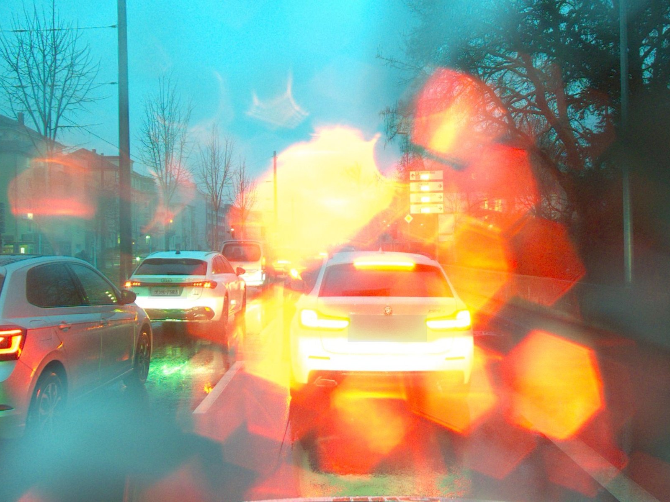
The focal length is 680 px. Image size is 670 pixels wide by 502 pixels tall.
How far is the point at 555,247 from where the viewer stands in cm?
1882

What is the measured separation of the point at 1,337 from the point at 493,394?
156 inches

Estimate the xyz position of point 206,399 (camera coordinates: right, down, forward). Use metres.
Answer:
(-2.24, 2.47, 11.86)

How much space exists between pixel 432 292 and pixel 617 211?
32.8 feet

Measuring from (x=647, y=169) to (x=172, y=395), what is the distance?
9832mm

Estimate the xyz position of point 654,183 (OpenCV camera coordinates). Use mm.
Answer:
(6623, -1345, 13841)

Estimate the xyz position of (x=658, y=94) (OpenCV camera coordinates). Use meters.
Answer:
(6.31, -2.91, 13.03)

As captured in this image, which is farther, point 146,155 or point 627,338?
point 146,155

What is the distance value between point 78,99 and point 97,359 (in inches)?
388

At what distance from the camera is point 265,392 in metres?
5.94

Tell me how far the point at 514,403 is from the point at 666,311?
4.75 m

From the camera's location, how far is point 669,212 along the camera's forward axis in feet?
45.6

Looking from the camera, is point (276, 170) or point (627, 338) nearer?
point (627, 338)

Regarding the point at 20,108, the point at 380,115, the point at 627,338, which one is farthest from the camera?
the point at 380,115

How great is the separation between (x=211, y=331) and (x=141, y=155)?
45.7 feet

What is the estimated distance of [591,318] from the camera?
40.7 ft

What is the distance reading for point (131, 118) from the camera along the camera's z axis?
62.6 feet

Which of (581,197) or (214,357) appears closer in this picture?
(214,357)

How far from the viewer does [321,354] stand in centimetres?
610

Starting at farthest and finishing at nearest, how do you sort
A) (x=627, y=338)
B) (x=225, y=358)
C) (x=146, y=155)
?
(x=146, y=155) > (x=225, y=358) > (x=627, y=338)

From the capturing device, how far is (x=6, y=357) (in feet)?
15.0

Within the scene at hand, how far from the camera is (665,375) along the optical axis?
7.89 meters

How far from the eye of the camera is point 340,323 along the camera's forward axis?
615 centimetres
